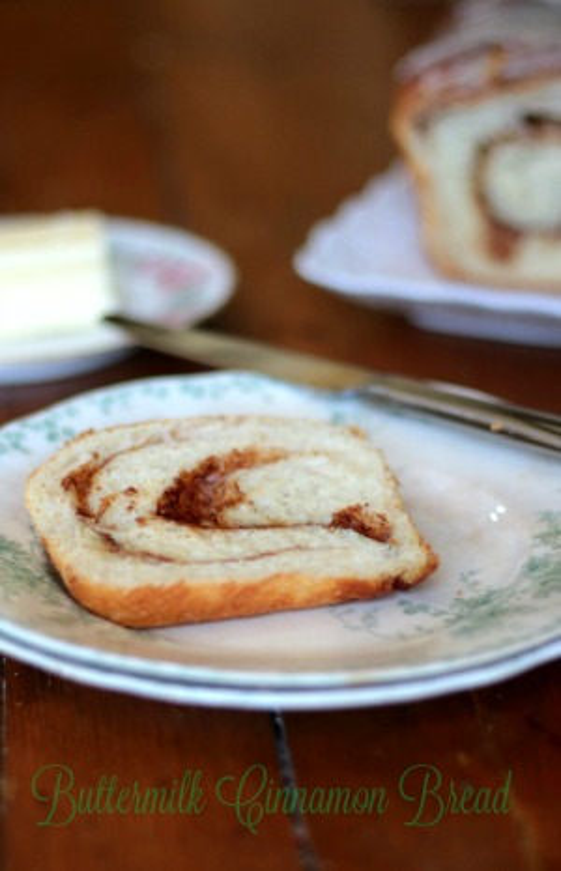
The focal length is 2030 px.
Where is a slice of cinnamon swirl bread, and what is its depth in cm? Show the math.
Position in the image: (221, 518)
Edges: (30, 514), (416, 529)
Size in pixels = √((416 − 30)² + (529 − 514)²) = 386 px
Physical size ≈ 11.5 cm
Distance from the camera = focal length × physical size / size in pixels = 2030 × 11.5 / 386 = 60.5 cm
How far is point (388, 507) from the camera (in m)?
0.616
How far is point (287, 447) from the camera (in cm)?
65.6
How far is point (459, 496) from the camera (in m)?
0.655
